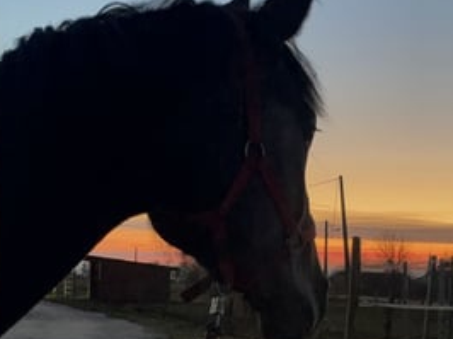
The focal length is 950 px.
<question>How far is the point at [164, 31] away from the horse at [167, 147]?</question>
<answer>22 cm</answer>
<question>Report the depth value at the point at [79, 79].</question>
<answer>166 cm</answer>
<question>how far is it the point at [193, 154] to the point at [72, 229]</question>
<answer>27 cm</answer>
<question>What distance is the horse at [167, 147] from the camera at?</question>
<answer>177 cm</answer>
<question>What's the distance from my viewpoint to the point at [164, 31]?</question>
<answer>178 cm</answer>
